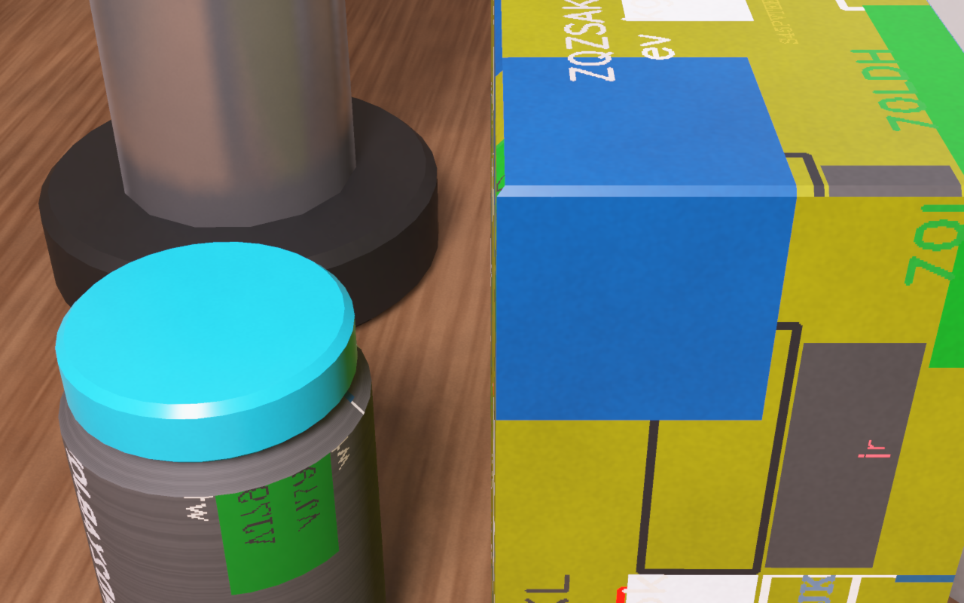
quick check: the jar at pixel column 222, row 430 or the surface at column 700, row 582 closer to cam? surface at column 700, row 582
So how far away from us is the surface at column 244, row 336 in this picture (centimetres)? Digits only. 27.0
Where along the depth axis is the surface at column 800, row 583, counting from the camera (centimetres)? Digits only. 15.7
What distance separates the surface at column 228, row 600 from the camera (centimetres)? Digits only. 27.7
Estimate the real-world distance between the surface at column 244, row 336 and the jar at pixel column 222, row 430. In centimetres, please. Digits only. 2.4
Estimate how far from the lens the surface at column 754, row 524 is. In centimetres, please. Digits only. 15.1
